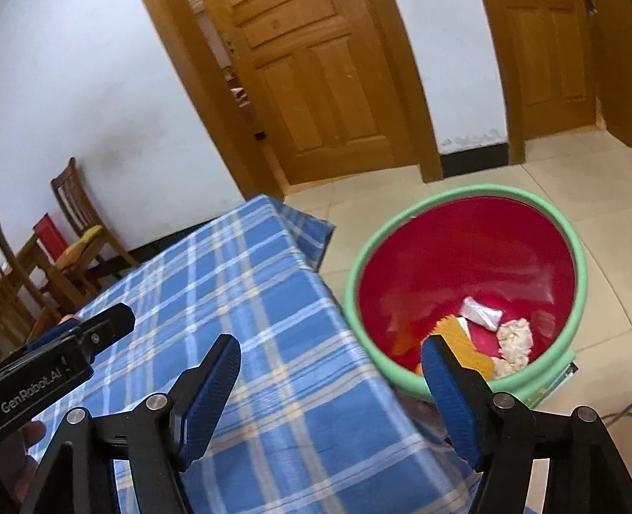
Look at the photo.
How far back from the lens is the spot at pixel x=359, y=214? 137.5 cm
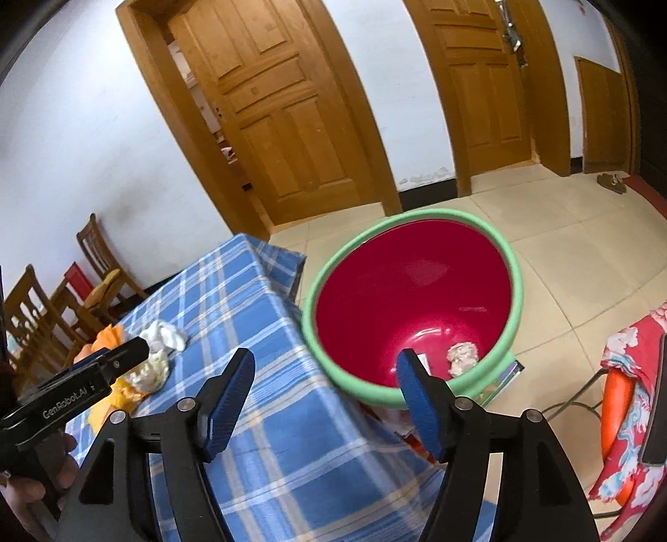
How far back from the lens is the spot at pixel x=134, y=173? 112.9 cm
